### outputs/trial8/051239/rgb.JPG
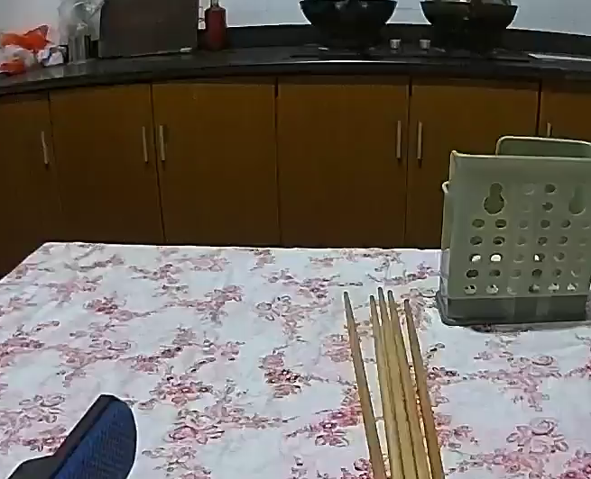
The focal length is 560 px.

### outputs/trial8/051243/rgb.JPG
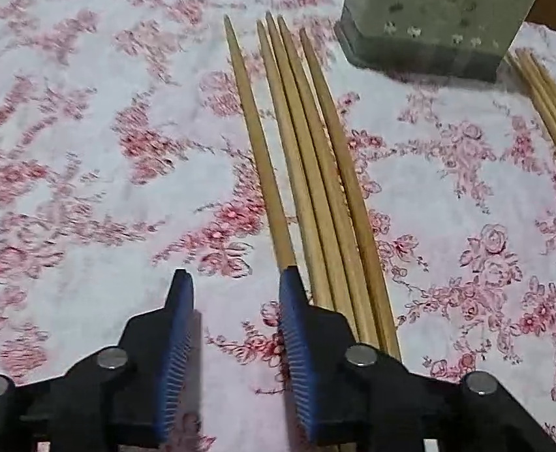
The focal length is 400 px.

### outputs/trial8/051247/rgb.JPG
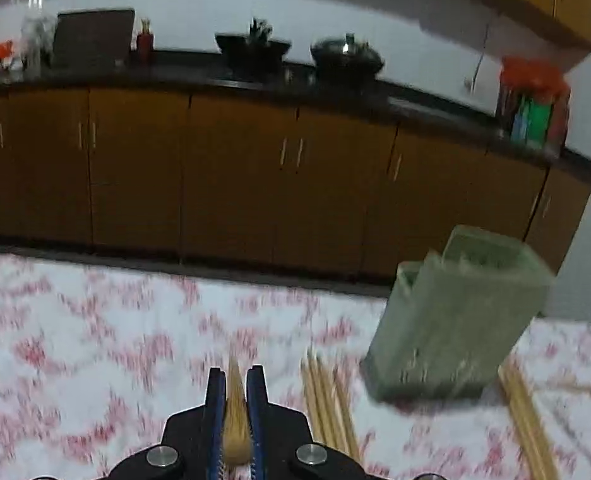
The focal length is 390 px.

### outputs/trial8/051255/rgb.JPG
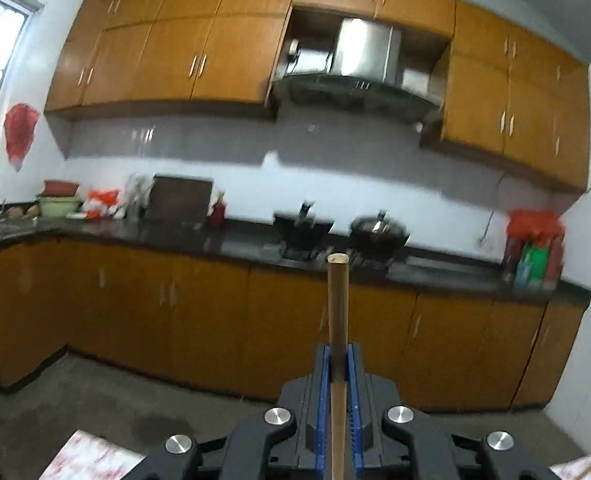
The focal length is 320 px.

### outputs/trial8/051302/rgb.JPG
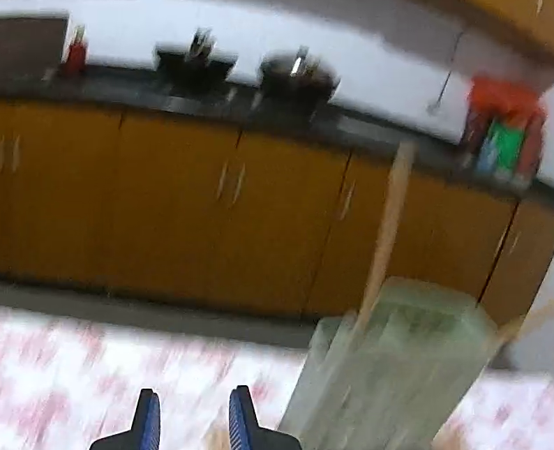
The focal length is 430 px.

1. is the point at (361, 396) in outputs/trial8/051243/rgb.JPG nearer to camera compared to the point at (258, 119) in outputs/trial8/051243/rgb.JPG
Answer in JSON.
{"estimate": true}
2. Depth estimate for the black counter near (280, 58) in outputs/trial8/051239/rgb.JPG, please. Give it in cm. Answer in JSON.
{"estimate_cm": 158.4}
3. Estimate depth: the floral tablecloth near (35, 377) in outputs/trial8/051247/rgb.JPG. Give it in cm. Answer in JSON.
{"estimate_cm": 24.7}
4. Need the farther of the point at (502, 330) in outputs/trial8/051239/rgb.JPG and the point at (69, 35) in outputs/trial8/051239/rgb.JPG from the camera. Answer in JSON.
{"estimate": "point at (69, 35) in outputs/trial8/051239/rgb.JPG"}
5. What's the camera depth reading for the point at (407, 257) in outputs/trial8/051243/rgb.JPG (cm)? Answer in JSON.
{"estimate_cm": 17.3}
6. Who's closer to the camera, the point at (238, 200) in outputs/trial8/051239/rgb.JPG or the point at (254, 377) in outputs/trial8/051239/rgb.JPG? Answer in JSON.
{"estimate": "point at (254, 377) in outputs/trial8/051239/rgb.JPG"}
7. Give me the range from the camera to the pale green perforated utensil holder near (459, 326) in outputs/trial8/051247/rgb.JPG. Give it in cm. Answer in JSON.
{"estimate_cm": 28.2}
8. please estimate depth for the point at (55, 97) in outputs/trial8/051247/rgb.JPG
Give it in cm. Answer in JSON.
{"estimate_cm": 118.7}
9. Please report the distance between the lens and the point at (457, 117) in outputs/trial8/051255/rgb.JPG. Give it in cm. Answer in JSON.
{"estimate_cm": 145.2}
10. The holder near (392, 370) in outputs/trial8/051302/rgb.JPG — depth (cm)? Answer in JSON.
{"estimate_cm": 26.5}
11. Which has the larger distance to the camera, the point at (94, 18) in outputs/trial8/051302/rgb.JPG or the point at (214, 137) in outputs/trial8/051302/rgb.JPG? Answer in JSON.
{"estimate": "point at (94, 18) in outputs/trial8/051302/rgb.JPG"}
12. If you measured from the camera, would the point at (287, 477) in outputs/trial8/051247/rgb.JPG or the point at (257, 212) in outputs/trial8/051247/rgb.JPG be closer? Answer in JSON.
{"estimate": "point at (287, 477) in outputs/trial8/051247/rgb.JPG"}
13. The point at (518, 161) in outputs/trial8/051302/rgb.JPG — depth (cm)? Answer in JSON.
{"estimate_cm": 193.8}
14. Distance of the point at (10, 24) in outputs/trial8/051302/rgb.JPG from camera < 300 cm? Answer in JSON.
{"estimate": true}
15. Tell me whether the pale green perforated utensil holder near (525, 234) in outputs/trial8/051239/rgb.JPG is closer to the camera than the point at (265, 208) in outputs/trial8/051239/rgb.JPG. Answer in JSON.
{"estimate": true}
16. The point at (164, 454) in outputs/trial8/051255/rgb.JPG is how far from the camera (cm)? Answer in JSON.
{"estimate_cm": 6.2}
